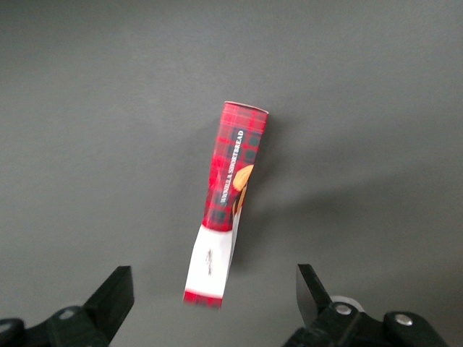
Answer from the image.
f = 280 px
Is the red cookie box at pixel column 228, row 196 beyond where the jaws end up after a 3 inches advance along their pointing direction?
yes
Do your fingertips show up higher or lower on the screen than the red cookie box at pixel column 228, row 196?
lower
